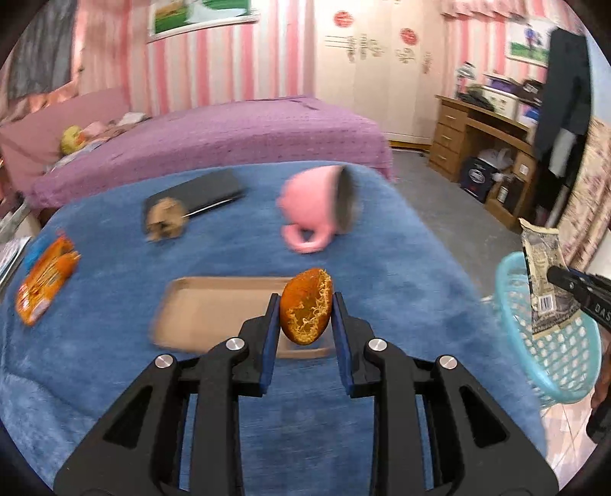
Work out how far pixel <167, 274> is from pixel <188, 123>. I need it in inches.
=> 51.3 in.
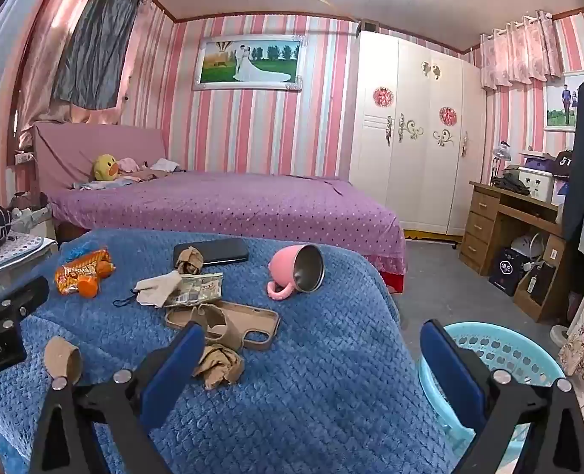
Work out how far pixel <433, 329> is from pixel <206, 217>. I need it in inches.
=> 45.5 in.
